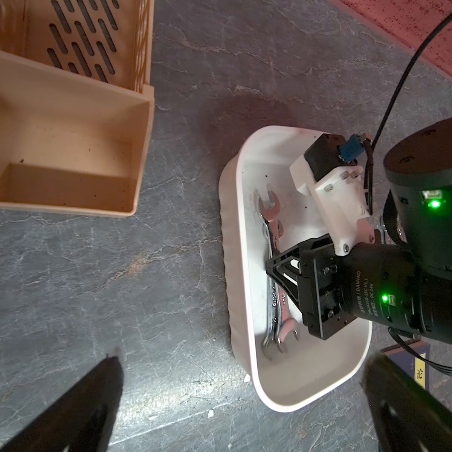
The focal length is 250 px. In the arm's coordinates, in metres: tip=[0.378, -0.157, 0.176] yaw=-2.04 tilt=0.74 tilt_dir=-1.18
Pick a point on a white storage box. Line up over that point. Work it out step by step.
White storage box: at (305, 372)
Going straight down, the gripper lands at: (153, 293)
Gap right in the picture: about 0.151 m
Gap up in the picture: about -0.087 m
Picture right, in the arm's axes = (cos(yaw), sin(yaw)) = (cos(-2.04), sin(-2.04)) = (-0.452, -0.892)
Picture up, in the arm's axes = (-sin(yaw), cos(yaw)) = (0.892, -0.452)
Move = gap right * picture right + gap up * picture up = 0.151 * (-0.452, -0.892) + (-0.087) * (0.892, -0.452) = (-0.146, -0.095) m
Target = tip + move = (0.378, -0.157) + (-0.146, -0.095) = (0.232, -0.252) m
Distance to move = sqrt((-0.146)^2 + (-0.095)^2) = 0.174 m
Lined up already (within 0.02 m)? 0.174 >= 0.02, so no
